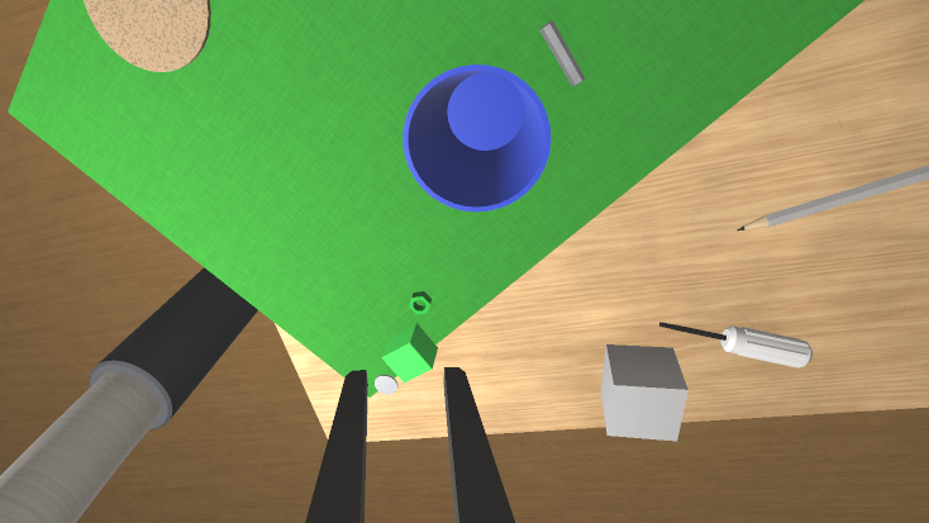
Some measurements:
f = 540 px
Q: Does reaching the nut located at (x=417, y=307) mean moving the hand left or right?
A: Right.
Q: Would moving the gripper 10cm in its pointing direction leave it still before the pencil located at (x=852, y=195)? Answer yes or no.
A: Yes.
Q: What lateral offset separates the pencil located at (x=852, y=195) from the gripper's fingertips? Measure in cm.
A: Right 28.2cm.
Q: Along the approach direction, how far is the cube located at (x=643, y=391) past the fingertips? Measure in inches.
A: Approx. 6.0in.
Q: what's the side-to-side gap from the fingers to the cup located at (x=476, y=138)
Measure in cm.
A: Right 5.3cm.
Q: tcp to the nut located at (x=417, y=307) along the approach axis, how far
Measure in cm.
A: Approx. 23.6cm.
